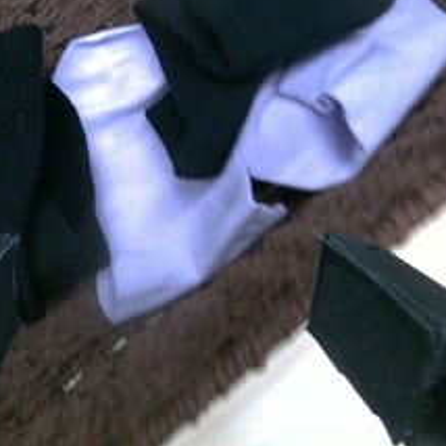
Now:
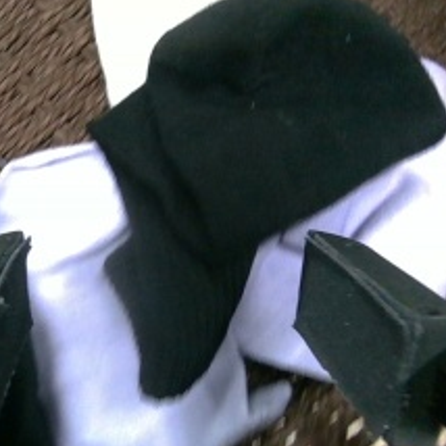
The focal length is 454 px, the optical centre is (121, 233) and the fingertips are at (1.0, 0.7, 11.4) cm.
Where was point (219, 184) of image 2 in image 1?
[234, 27]
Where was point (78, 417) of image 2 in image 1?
[123, 232]
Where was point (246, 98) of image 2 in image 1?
out of view
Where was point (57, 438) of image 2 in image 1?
[109, 244]
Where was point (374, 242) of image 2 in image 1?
[345, 91]
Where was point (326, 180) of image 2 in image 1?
[311, 25]
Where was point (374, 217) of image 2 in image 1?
[347, 73]
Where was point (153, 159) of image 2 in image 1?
[184, 19]
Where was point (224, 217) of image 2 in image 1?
[237, 50]
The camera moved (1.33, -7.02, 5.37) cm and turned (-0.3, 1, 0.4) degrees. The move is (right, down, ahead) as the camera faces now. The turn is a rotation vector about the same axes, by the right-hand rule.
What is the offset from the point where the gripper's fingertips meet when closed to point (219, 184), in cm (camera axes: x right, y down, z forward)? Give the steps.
In image 1: (234, 27)
Lens distortion: small
With the camera's turn undone = (234, 27) rotated by (0.3, -1, -0.4) degrees = (224, 24)
Parallax in y = 24 - 184 = -160 px
Pixels from centre = 24 - 233 = -209 px
Depth = (focal length · move down - pixels from centre · move ahead) / parallax = (454 · (-7.02) - (-209) · 5.37) / (-160) = (-3187.08 - (-1122.33)) / (-160) = -2064.75 / (-160) = 12.9 cm
Right of the camera = (x - centre x) · depth / focal length = (219 - 121) · 12.9 / 454 = 2.8 cm
Down from the camera = (y - centre y) · depth / focal length = (184 - 233) · 12.9 / 454 = -1.4 cm
From the fingertips = (right, down, depth) - fingertips = (2.8, -1.4, 12.9) - (1.0, 0.7, 11.4) = (1.8, -2.1, 1.5) cm
Between the fingers? no
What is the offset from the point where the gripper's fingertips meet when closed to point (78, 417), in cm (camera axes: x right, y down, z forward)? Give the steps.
In image 1: (123, 232)
Lens distortion: small
With the camera's turn undone = (123, 232) rotated by (0.3, -1, -0.4) degrees = (115, 230)
Parallax in y = 230 - 417 = -187 px
Pixels from centre = 230 - 233 = -3 px
Depth = (focal length · move down - pixels from centre · move ahead) / parallax = (454 · (-7.02) - (-3) · 5.37) / (-187) = (-3187.08 - (-16.11)) / (-187) = -3170.97 / (-187) = 17.0 cm
Right of the camera = (x - centre x) · depth / focal length = (78 - 121) · 17.0 / 454 = -1.6 cm
Down from the camera = (y - centre y) · depth / focal length = (417 - 233) · 17.0 / 454 = 6.9 cm
From the fingertips = (right, down, depth) - fingertips = (-1.6, 6.9, 17.0) - (1.0, 0.7, 11.4) = (-2.6, 6.2, 5.6) cm
Between the fingers? no
